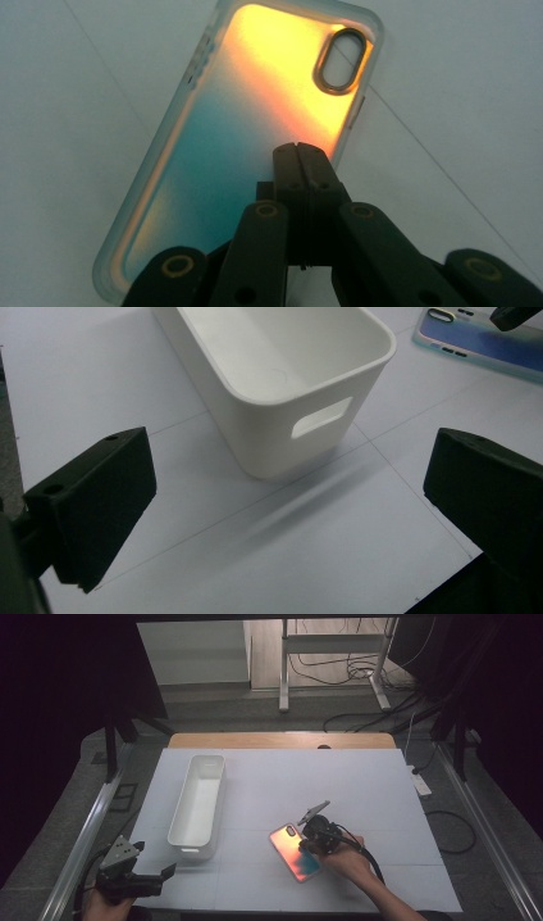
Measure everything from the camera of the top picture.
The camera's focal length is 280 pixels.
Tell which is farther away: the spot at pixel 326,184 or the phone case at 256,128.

the phone case at 256,128

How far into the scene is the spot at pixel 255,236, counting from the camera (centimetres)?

approx. 6.1 cm

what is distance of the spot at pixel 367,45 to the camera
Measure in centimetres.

approx. 12.4 cm

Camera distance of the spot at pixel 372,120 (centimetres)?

approx. 11.9 cm

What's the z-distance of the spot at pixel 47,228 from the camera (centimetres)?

approx. 12.3 cm

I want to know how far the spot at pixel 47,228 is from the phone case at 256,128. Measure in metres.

approx. 0.103 m

